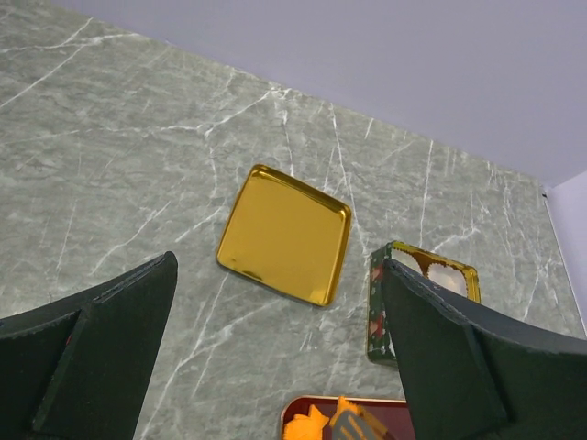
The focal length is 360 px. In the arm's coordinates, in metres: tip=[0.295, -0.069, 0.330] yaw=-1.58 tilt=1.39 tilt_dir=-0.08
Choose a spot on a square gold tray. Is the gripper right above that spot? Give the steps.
Square gold tray: at (284, 240)
Where the gripper would land: (175, 357)
Error right in the picture ≈ 0.125 m
Error up in the picture ≈ 0.169 m
Picture right, in the arm's axes = (cos(yaw), sin(yaw)) = (cos(-1.58), sin(-1.58)) = (-0.009, -1.000)
Picture up, in the arm's axes = (-sin(yaw), cos(yaw)) = (1.000, -0.009)
Move = error right × picture right + error up × picture up = 0.125 × (-0.009, -1.000) + 0.169 × (1.000, -0.009) = (0.168, -0.127) m
New position = tip + move = (0.295, -0.069) + (0.168, -0.127) = (0.463, -0.196) m
Distance to move = √(0.168² + (-0.127)²) = 0.211 m
Lined up (within 0.02 m)? 0.211 ≥ 0.02, so no
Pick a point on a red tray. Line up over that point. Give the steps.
Red tray: at (392, 412)
Where the gripper would land: (175, 357)
Error right in the picture ≈ 0.287 m
Error up in the picture ≈ -0.051 m
Picture right, in the arm's axes = (cos(yaw), sin(yaw)) = (cos(-1.58), sin(-1.58)) = (-0.009, -1.000)
Picture up, in the arm's axes = (-sin(yaw), cos(yaw)) = (1.000, -0.009)
Move = error right × picture right + error up × picture up = 0.287 × (-0.009, -1.000) + (-0.051) × (1.000, -0.009) = (-0.054, -0.287) m
New position = tip + move = (0.295, -0.069) + (-0.054, -0.287) = (0.241, -0.356) m
Distance to move = √((-0.054)² + (-0.287)²) = 0.292 m
Lined up already (within 0.02 m)? 0.292 ≥ 0.02, so no
